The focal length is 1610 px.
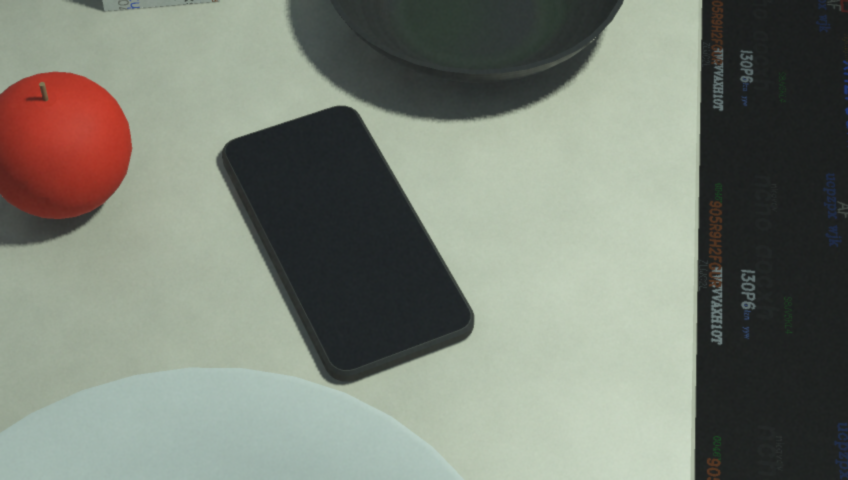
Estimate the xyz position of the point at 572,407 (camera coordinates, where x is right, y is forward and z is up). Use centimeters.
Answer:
(6.6, 71.6, -7.4)

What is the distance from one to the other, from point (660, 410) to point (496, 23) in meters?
0.24

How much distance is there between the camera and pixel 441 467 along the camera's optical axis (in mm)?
668

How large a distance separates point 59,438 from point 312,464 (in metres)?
0.11

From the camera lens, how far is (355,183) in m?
0.78

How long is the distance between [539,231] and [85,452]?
9.42 inches

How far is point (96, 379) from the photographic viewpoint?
0.72m

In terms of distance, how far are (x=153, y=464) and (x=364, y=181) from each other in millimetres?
179

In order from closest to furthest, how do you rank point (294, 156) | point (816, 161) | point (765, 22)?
point (294, 156) < point (816, 161) < point (765, 22)

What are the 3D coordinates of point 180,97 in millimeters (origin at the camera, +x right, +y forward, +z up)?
(-124, 821, 73)

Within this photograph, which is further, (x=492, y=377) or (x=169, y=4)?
(x=169, y=4)

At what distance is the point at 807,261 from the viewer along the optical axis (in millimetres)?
1650

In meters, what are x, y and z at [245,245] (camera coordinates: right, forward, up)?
(-0.085, 0.765, -0.003)

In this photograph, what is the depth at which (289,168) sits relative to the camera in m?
0.78

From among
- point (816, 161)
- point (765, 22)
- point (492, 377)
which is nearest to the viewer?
point (492, 377)

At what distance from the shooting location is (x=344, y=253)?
2.473 ft

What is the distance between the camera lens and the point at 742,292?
1624 mm

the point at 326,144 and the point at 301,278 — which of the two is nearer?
the point at 301,278

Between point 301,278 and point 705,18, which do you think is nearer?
point 301,278

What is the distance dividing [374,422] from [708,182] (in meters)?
1.09

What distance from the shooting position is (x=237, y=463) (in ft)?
2.24

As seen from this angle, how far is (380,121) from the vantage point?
81.4 cm

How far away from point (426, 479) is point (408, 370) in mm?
71
